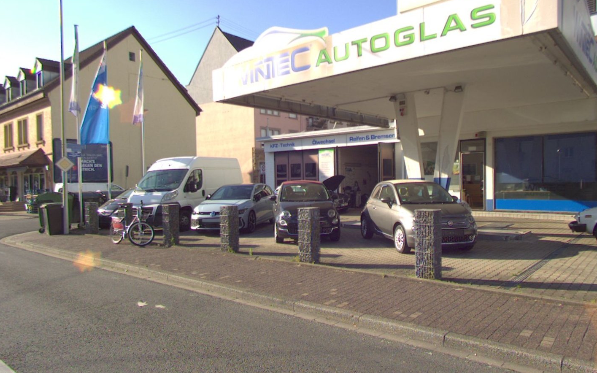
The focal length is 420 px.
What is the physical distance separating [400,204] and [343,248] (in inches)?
61.5

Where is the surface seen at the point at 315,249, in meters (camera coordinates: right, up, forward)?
(0.32, -1.11, 7.61)

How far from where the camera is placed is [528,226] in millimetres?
12618

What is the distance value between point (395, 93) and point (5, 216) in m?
25.7

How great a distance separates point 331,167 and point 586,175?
1137 centimetres

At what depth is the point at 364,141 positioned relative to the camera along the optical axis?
20.6 metres

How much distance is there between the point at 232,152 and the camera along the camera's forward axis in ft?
142

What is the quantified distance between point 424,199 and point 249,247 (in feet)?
14.3

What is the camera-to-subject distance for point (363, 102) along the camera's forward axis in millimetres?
13630

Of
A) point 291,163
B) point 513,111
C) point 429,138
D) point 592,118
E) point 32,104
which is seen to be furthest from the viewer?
point 32,104

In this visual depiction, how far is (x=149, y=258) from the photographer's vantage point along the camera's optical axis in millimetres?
9176

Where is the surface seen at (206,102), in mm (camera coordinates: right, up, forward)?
(-10004, 8897, 45955)

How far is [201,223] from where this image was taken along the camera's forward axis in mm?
11941

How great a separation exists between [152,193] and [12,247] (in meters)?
4.16

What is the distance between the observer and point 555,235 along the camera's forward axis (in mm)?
10763

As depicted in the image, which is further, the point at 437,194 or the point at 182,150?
the point at 182,150

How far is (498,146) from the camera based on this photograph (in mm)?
16083

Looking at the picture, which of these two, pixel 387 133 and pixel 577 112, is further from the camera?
pixel 387 133

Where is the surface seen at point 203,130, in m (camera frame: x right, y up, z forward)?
(-10.34, 5.99, 46.37)

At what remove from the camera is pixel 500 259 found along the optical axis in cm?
764

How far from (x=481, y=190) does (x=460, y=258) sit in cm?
1313

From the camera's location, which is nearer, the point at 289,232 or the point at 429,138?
the point at 289,232

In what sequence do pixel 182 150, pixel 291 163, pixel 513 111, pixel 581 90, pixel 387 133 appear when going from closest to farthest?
pixel 581 90 < pixel 513 111 < pixel 387 133 < pixel 291 163 < pixel 182 150
